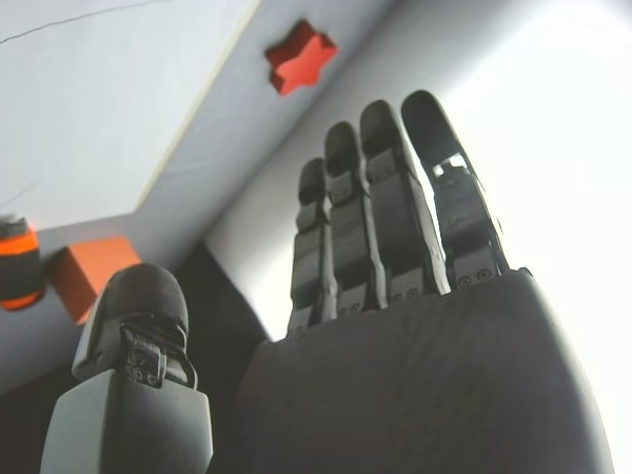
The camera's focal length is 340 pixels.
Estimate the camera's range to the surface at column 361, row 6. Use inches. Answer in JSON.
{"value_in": 12.1}
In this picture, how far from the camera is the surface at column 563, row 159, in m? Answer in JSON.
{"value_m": 0.318}
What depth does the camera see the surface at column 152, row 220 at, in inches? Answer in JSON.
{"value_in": 15.0}
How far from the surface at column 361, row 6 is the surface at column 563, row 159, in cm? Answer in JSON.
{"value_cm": 23.3}
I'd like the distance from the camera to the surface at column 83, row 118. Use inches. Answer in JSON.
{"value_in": 8.3}
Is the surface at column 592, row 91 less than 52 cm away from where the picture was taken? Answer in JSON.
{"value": true}
